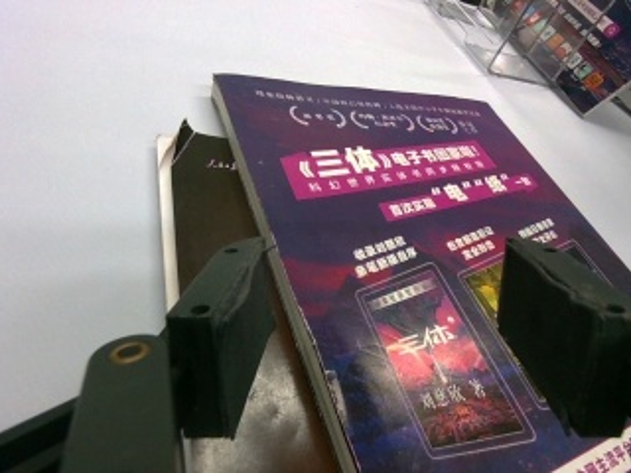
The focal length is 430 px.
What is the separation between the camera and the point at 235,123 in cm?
18.8

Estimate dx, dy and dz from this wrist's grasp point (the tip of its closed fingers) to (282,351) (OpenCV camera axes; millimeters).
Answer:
(-29, 29, 23)

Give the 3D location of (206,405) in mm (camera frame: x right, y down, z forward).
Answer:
(-18, 28, 71)

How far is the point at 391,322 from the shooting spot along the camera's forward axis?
0.483 ft

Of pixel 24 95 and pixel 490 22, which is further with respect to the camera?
pixel 490 22

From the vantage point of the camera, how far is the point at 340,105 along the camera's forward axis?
0.225 metres

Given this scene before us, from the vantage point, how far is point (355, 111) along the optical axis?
8.90 inches

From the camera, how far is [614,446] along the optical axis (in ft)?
0.464

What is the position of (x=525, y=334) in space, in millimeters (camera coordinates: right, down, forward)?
(46, 21, 90)

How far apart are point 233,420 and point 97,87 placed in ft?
0.560

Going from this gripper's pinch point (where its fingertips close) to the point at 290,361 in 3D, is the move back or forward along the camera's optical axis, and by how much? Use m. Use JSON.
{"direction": "forward", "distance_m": 0.021}

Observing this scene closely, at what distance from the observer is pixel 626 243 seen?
25.0 centimetres

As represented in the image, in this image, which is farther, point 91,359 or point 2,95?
point 2,95

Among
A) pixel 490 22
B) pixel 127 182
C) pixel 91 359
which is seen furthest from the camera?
pixel 490 22

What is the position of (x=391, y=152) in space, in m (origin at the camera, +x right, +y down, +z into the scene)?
(0.039, -0.042, 0.213)

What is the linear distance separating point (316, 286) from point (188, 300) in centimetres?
7.5

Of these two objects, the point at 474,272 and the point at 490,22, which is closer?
the point at 474,272

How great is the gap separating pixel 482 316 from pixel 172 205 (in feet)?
0.403

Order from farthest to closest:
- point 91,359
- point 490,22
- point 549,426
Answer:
point 490,22
point 549,426
point 91,359

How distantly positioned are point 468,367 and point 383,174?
0.311 feet

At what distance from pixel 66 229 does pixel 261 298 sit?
0.089 metres

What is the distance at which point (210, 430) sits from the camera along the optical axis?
0.238ft

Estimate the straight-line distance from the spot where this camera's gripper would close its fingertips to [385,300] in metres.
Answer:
0.043

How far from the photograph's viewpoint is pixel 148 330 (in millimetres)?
132

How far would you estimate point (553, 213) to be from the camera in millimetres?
225

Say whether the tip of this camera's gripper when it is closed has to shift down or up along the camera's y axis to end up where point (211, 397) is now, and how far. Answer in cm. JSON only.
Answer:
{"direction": "down", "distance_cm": 1.9}

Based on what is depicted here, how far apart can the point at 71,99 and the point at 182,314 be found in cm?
15.3
